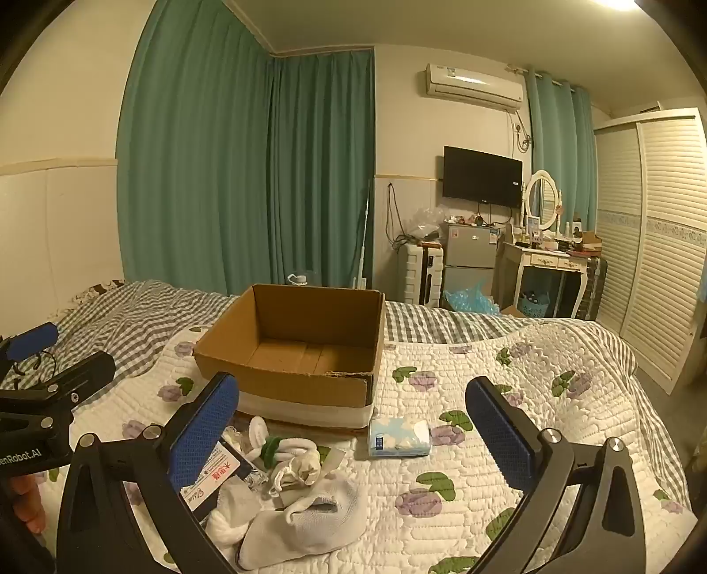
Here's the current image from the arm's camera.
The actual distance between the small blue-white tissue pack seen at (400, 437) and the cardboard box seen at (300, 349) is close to 9 inches.
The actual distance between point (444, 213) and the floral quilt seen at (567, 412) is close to 78 inches.
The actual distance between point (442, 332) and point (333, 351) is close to 9 inches.
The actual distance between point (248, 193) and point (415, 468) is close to 79 inches.
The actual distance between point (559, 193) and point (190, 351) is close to 106 inches.
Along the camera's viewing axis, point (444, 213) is 79 inches out.
